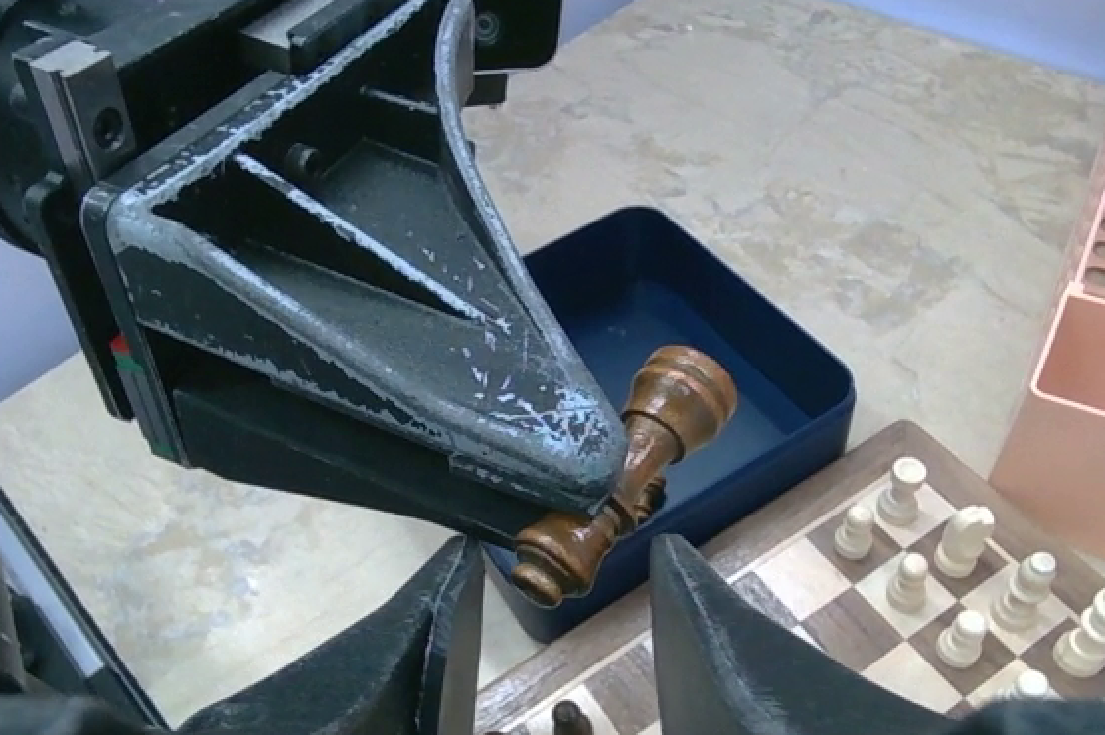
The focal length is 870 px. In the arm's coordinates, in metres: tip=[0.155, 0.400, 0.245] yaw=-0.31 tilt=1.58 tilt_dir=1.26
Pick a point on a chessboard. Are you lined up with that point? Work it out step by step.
Chessboard: pixel (819, 590)
Where the gripper would land if lowered straight down: (565, 552)
Gap right in the image ≈ 0.079 m
Gap up in the image ≈ 0.107 m, after correcting for the viewing angle (in raw pixels, the point is below the landing spot)
Image right, in the arm's axes = (cos(yaw), sin(yaw)) = (cos(-0.31), sin(-0.31)) = (0.952, -0.305)
Image up, in the arm's axes = (-sin(yaw), cos(yaw)) = (0.305, 0.952)
Move = gap right · image right + gap up · image up = 0.079 · (0.952, -0.305) + 0.107 · (0.305, 0.952) = (0.108, 0.078) m
New position = tip + move = (0.155, 0.400) + (0.108, 0.078) = (0.263, 0.478) m
Distance to move = √(0.108² + 0.078²) = 0.133 m
Lined up (within 0.02 m)? 0.133 ≥ 0.02, so no
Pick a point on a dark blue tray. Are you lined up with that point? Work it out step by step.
Dark blue tray: pixel (636, 287)
Where the gripper would land if lowered straight down: (565, 552)
Gap right in the image ≈ 0.011 m
Gap up in the image ≈ 0.329 m
Image right, in the arm's axes = (cos(yaw), sin(yaw)) = (cos(-0.31), sin(-0.31)) = (0.952, -0.305)
Image up, in the arm's axes = (-sin(yaw), cos(yaw)) = (0.305, 0.952)
Move = gap right · image right + gap up · image up = 0.011 · (0.952, -0.305) + 0.329 · (0.305, 0.952) = (0.111, 0.310) m
New position = tip + move = (0.155, 0.400) + (0.111, 0.310) = (0.266, 0.710) m
Distance to move = √(0.111² + 0.310²) = 0.329 m
Lined up (within 0.02 m)? 0.329 ≥ 0.02, so no
